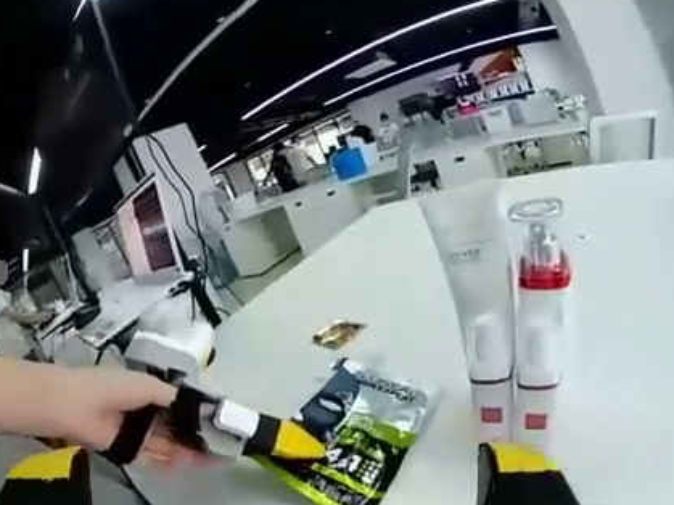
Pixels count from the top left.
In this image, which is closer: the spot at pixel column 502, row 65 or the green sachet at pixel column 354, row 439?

The closer one is the green sachet at pixel column 354, row 439.

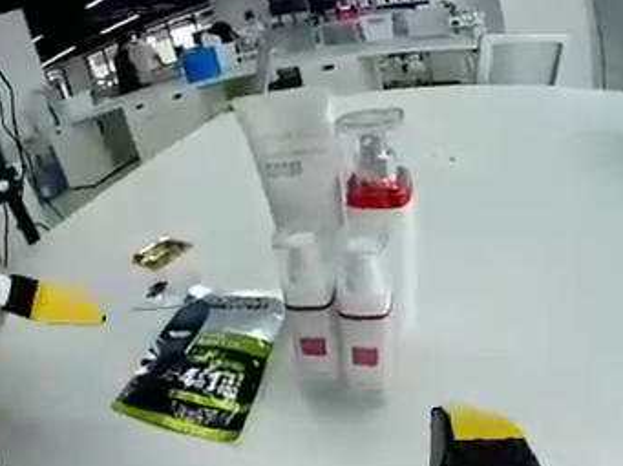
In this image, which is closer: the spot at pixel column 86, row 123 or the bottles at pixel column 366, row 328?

The closer one is the bottles at pixel column 366, row 328.

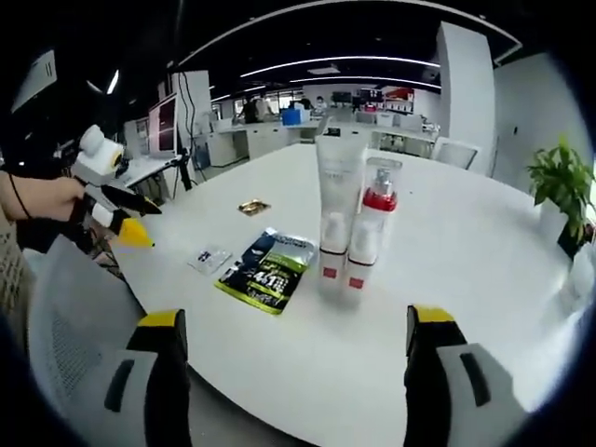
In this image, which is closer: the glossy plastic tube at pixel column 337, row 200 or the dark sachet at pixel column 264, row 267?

The closer one is the glossy plastic tube.

